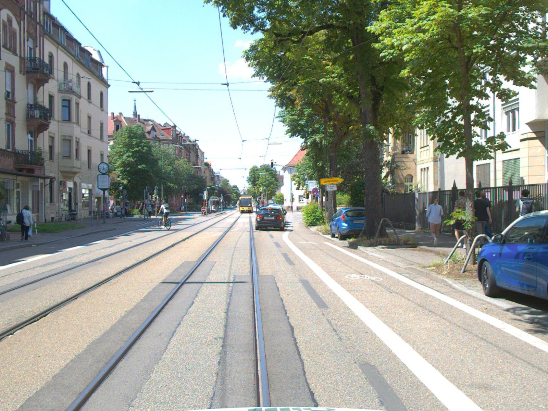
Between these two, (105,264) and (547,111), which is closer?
(105,264)

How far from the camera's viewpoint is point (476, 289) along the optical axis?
1056 centimetres

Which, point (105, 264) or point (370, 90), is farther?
point (370, 90)

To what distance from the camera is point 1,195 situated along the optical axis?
42.2 m

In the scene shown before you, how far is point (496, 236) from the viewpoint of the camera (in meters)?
9.33

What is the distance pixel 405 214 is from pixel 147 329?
27.5m

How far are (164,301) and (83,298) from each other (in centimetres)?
141

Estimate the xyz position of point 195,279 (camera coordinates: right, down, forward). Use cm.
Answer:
(-161, 144, 1129)

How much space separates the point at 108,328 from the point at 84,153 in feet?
175

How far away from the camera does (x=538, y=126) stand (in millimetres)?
29481

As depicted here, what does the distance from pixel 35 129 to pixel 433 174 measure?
31673mm

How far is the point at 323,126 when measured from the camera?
40.2 metres

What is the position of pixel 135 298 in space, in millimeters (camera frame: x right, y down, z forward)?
(-2290, 1458, 9095)

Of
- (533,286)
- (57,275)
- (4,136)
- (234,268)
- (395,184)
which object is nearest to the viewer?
(533,286)

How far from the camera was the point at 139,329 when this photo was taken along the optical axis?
691 cm

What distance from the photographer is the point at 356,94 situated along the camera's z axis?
864 inches

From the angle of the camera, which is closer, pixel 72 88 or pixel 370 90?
pixel 370 90

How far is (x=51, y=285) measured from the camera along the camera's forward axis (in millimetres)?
10699

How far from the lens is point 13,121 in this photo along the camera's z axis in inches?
1558

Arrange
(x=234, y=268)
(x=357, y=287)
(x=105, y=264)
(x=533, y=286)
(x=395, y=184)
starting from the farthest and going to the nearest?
(x=395, y=184) > (x=105, y=264) > (x=234, y=268) > (x=357, y=287) > (x=533, y=286)

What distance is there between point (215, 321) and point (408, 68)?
883 centimetres

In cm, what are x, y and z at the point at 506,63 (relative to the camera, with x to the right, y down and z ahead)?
(559, -326, 1343)

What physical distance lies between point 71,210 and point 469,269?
1837 inches
